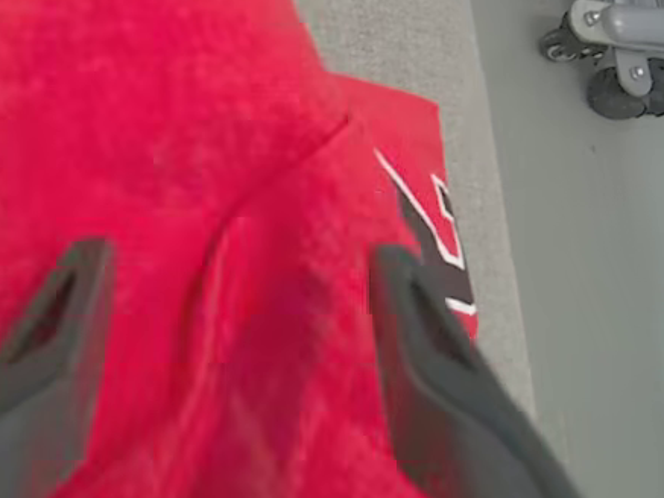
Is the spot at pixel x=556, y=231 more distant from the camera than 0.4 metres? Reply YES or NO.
YES
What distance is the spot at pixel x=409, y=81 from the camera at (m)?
0.247 metres
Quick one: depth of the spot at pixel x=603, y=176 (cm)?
81.7 centimetres
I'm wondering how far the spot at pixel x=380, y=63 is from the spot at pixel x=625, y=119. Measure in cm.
67.7 centimetres
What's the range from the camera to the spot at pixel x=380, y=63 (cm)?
24.1 centimetres
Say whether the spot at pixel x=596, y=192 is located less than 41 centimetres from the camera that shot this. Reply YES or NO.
NO
